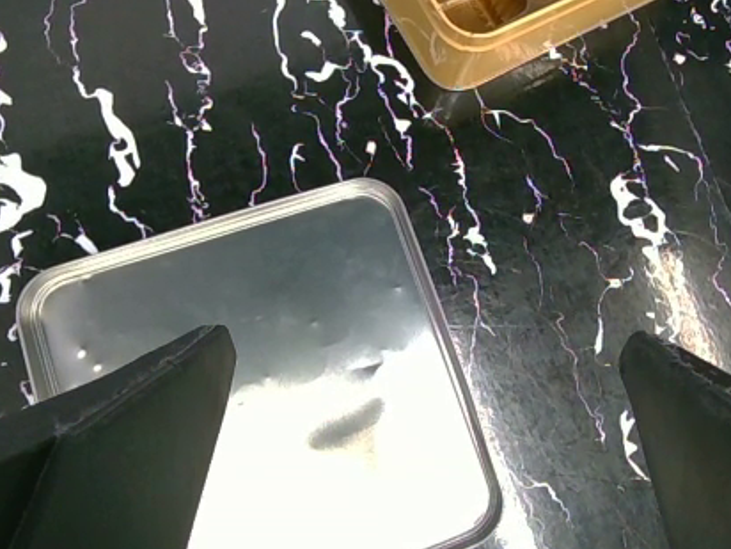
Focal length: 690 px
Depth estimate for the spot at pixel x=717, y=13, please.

Its depth is about 0.386 metres.

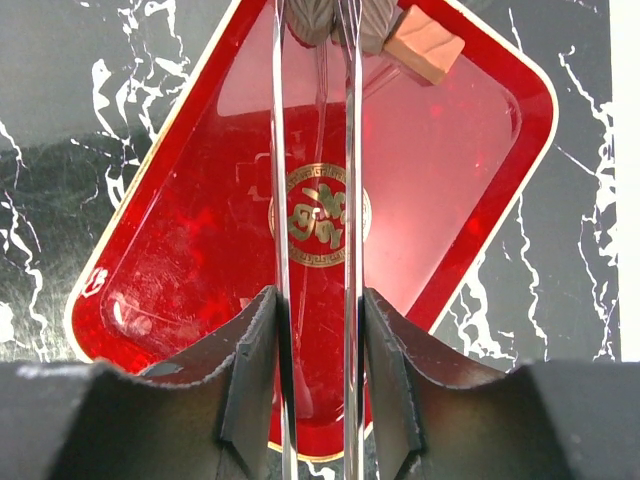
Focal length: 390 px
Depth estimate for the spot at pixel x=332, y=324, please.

Its depth is about 0.221 metres.

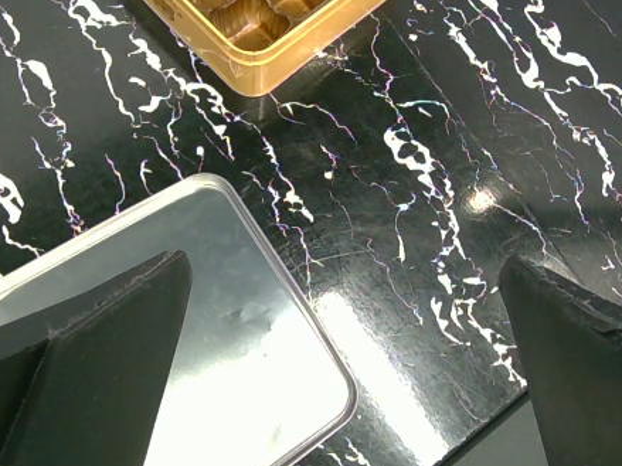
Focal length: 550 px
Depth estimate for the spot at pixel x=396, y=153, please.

Its depth is about 0.398 metres.

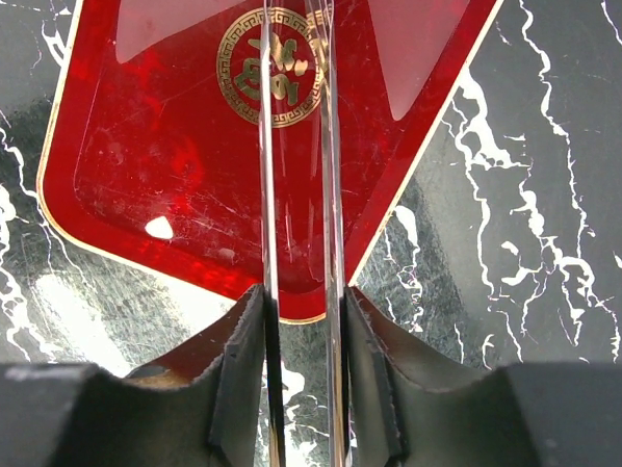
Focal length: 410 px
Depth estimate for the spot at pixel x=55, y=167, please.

Its depth is about 0.211 metres.

